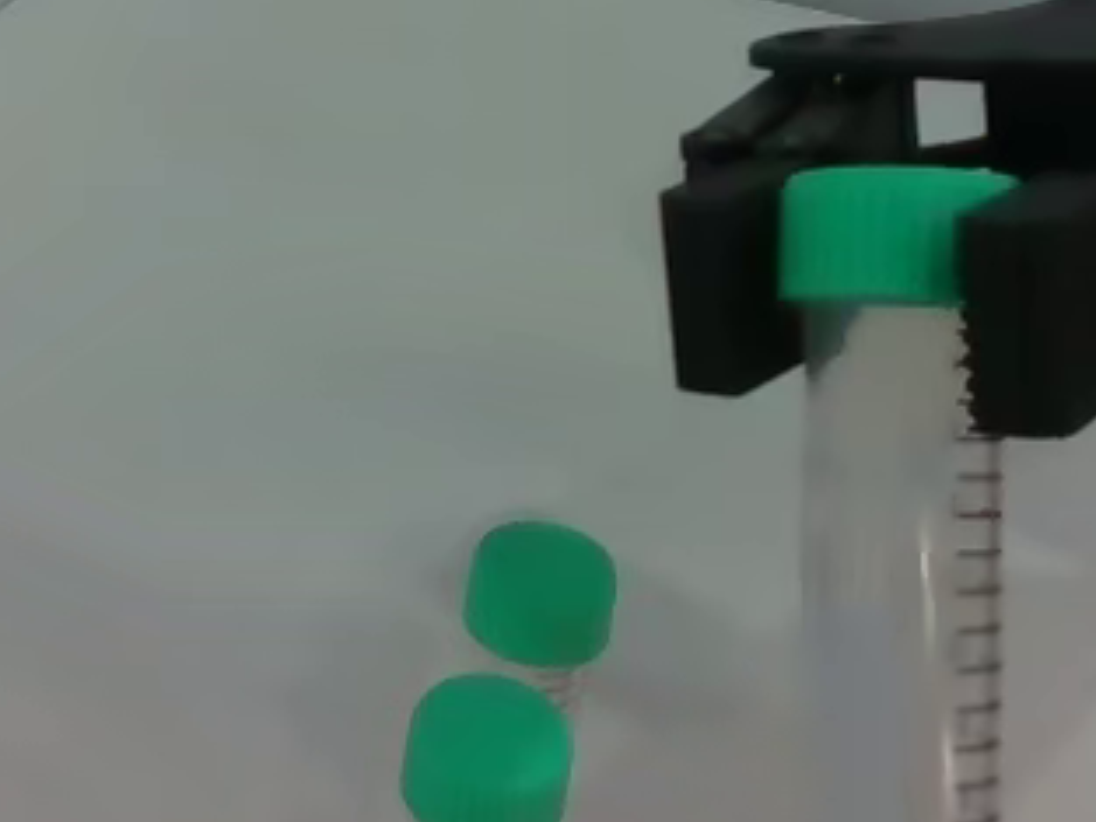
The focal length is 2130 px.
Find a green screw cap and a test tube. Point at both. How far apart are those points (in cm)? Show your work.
Green screw cap: pixel (491, 739), depth ≈ 26.4 cm
Test tube: pixel (544, 582), depth ≈ 29.6 cm
Offset in the image plane ≈ 1.6 cm
Depth offset = 29.6 - 26.4 = 3.2 cm
Total distance = √(offset in the image plane² + depth offset²) = √(1.6² + 3.2²) = 3.6 cm
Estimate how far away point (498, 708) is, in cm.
26.9
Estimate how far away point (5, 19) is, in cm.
71.6
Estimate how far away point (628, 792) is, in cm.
42.9
